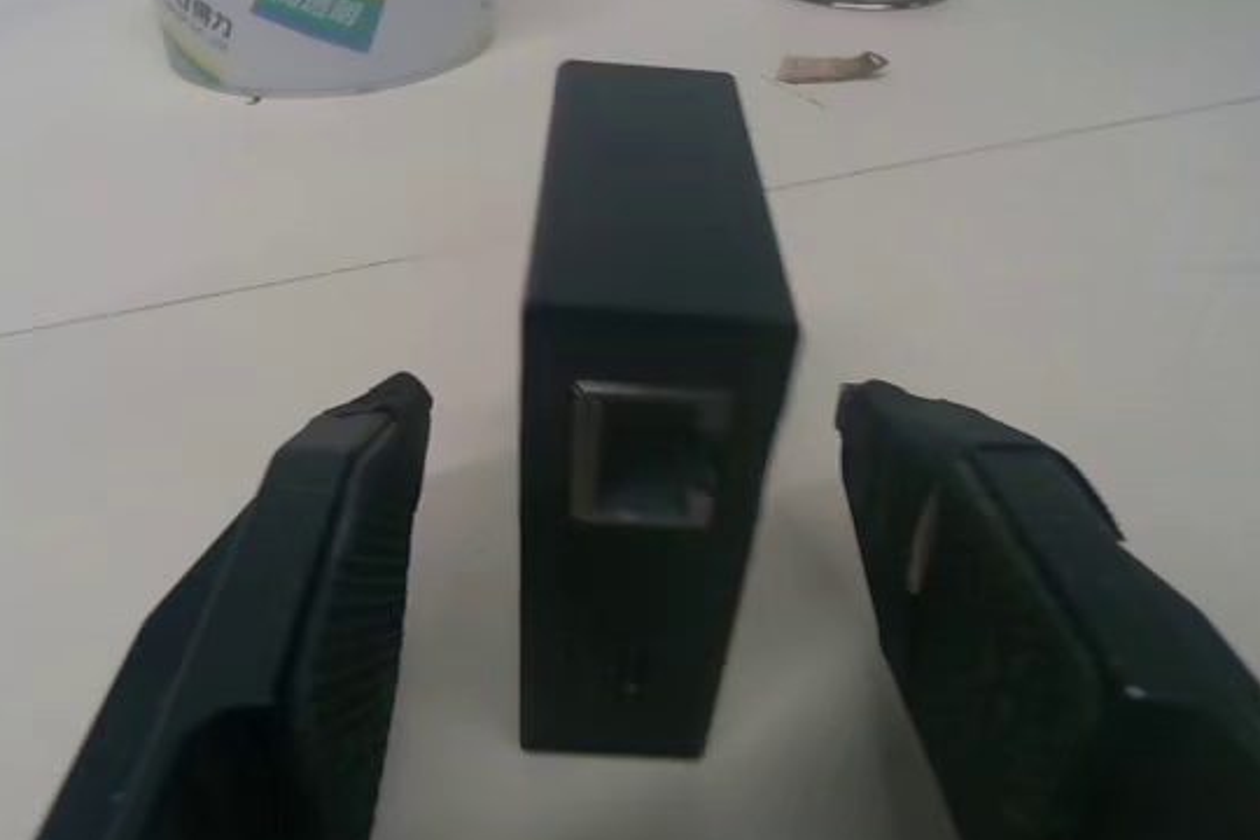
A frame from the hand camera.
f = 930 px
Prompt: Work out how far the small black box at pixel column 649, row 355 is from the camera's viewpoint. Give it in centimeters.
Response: 6.9

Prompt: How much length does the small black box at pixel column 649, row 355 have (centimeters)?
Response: 7.5

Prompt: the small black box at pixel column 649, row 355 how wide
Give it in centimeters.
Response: 2.0

